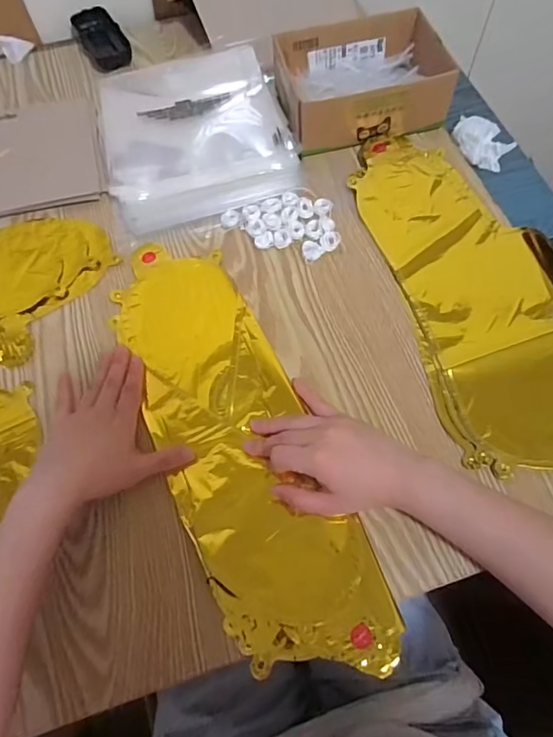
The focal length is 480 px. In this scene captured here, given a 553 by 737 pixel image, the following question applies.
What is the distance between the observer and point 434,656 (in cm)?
50.1

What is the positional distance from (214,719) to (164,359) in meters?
0.347

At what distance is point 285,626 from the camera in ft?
1.201

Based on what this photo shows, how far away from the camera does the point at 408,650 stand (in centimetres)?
50.0

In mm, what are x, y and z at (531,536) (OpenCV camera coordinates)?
(186, 123, 349)

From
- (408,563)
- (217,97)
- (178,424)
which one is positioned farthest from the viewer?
(217,97)

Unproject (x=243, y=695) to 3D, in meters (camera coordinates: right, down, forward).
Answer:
(-0.032, 0.320, 0.469)

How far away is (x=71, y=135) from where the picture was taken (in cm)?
60.5

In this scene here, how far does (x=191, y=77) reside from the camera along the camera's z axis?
2.012ft

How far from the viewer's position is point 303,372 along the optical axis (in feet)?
1.501

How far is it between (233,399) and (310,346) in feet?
0.301

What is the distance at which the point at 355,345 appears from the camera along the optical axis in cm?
47.1

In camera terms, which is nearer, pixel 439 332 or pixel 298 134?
pixel 439 332

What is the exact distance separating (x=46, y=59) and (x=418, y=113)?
518mm

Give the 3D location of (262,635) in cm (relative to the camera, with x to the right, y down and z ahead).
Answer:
(-1.1, 20.3, 36.4)

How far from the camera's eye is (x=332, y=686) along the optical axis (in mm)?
496

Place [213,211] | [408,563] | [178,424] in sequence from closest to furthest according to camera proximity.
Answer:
[408,563] < [178,424] < [213,211]

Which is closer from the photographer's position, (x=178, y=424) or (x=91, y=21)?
(x=178, y=424)

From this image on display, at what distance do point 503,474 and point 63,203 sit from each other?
1.801 ft

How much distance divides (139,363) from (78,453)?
0.348 ft

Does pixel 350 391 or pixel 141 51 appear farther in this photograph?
pixel 141 51

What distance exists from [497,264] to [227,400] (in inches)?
12.37

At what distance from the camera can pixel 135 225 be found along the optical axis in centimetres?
52.8
